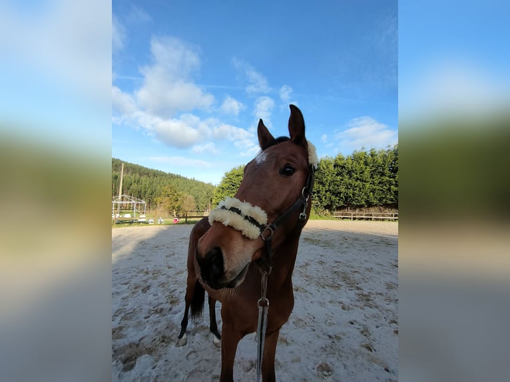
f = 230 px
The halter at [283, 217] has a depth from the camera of 80.6 centimetres.
